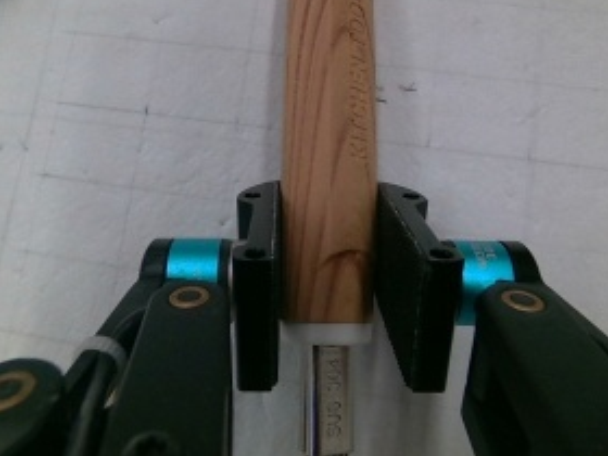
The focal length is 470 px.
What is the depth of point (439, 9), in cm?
11.9
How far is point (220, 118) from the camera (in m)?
0.119
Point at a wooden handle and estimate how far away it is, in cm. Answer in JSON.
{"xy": [328, 161], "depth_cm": 8.4}
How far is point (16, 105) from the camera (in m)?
0.124
